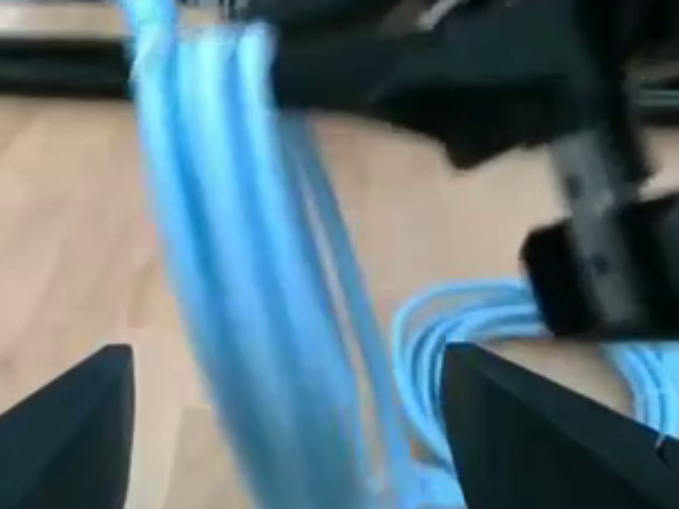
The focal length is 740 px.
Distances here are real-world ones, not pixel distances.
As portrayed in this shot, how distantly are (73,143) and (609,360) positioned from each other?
1.230 ft

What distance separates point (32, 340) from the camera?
37.9 cm

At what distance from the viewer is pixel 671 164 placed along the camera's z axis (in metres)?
0.55

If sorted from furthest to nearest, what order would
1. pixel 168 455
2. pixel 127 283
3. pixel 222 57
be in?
pixel 127 283 → pixel 168 455 → pixel 222 57

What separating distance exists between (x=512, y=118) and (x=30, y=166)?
0.40 m

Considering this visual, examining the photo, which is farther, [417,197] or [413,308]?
[417,197]

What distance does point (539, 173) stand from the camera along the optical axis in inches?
20.90

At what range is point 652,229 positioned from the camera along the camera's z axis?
0.17 meters

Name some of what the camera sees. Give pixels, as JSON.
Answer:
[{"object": "cable", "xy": [245, 311]}]

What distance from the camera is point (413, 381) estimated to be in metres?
0.37

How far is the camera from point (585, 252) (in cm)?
19.2

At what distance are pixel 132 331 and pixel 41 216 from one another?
4.81 inches

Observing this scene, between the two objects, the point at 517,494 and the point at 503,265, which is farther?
the point at 503,265

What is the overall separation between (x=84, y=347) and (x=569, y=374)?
9.94 inches

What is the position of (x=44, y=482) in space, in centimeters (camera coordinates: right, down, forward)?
(-2.7, 2.1, 6.5)

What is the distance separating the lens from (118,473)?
0.301ft

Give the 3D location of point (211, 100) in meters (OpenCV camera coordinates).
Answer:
(-0.027, -0.032, 0.149)

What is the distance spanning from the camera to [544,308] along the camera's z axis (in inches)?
8.56
